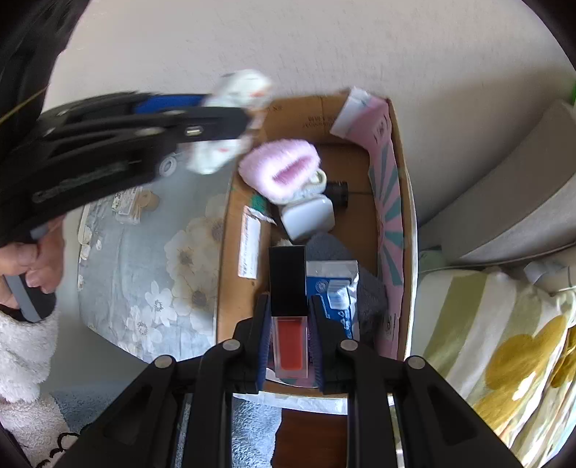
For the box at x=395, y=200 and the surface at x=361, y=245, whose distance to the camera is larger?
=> surface at x=361, y=245
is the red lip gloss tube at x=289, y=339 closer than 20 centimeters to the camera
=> yes
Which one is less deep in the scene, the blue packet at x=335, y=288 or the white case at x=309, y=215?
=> blue packet
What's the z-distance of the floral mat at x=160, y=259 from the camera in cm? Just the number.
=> 32.9
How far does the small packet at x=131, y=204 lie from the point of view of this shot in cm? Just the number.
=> 34.8
